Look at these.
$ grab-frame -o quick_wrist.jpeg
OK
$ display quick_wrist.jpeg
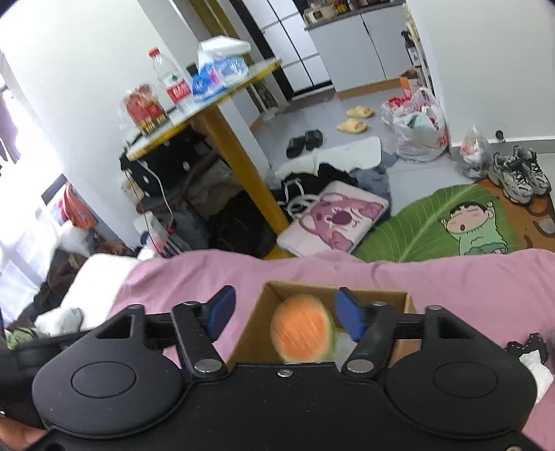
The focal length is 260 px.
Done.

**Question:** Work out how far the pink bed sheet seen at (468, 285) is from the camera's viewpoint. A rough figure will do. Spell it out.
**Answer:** Two hundred forty millimetres

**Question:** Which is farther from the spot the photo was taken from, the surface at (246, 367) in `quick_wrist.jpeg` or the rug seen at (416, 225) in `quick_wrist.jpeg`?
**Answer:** The rug seen at (416, 225) in `quick_wrist.jpeg`

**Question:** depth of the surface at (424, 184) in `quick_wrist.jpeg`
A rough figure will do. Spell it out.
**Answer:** Nine hundred eighty-six millimetres

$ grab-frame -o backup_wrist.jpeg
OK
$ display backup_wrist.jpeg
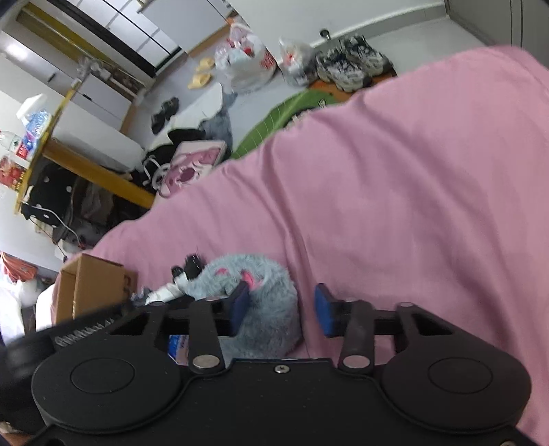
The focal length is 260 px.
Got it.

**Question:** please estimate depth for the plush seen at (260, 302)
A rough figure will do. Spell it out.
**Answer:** One hundred thirty-seven millimetres

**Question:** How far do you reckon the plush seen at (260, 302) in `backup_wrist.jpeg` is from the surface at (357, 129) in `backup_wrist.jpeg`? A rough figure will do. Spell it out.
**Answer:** One hundred fifty-six millimetres

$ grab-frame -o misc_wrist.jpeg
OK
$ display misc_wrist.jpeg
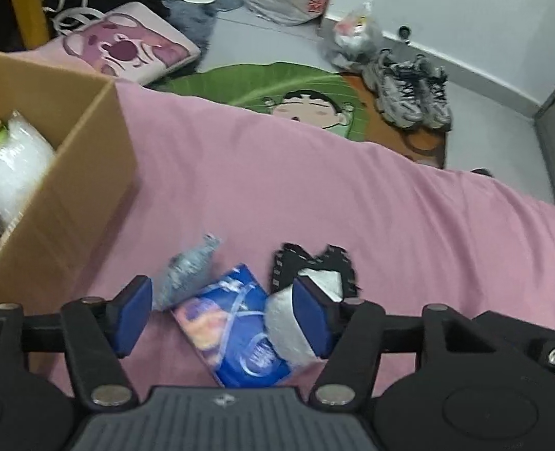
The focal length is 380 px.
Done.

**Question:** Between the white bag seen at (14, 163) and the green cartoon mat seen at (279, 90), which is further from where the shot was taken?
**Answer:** The green cartoon mat

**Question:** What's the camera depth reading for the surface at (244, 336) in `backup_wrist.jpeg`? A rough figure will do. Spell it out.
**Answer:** One hundred thirty-four millimetres

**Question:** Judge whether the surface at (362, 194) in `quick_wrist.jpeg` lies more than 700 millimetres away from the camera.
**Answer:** Yes

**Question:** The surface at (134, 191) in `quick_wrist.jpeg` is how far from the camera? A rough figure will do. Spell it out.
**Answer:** One thousand two hundred nine millimetres

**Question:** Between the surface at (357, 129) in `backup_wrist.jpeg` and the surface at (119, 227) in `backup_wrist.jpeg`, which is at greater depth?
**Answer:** The surface at (119, 227) in `backup_wrist.jpeg`

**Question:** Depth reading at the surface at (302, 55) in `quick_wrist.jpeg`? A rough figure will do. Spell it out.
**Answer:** Two thousand two hundred seventy-nine millimetres

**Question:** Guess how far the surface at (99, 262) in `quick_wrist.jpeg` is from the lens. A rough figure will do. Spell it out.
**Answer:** Eight hundred thirty-three millimetres

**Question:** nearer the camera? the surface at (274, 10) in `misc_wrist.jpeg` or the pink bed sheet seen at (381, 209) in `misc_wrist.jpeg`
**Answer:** The pink bed sheet seen at (381, 209) in `misc_wrist.jpeg`

